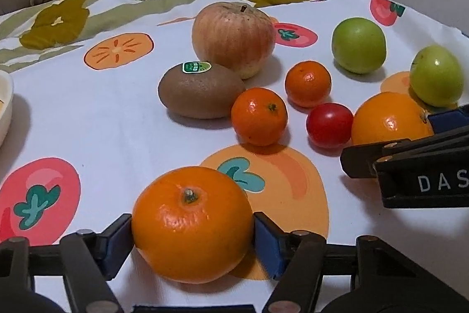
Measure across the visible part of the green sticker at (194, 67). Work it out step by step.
Physical span ~ 2.1 cm
Edge pixels: (182, 67), (211, 67)
Apparent span = 211 - 182 = 29 px
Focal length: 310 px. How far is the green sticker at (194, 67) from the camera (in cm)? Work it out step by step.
Depth = focal length * physical span / apparent span = 310 * 2.1 / 29 = 22.4 cm
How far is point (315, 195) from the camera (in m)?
0.177
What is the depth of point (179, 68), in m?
0.220
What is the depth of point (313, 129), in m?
0.191
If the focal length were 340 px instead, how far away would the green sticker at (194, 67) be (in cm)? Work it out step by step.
Depth = focal length * physical span / apparent span = 340 * 2.1 / 29 = 24.6 cm
